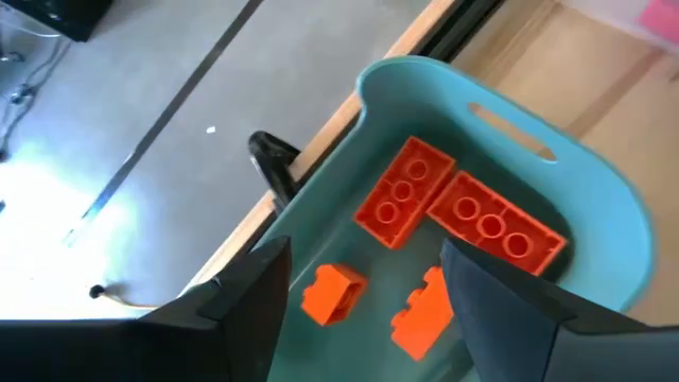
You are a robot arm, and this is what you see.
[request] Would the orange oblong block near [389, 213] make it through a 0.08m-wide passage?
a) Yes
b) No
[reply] a
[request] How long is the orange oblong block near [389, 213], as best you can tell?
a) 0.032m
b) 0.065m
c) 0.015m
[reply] b
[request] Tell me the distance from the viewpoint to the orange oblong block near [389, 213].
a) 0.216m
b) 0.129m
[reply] a
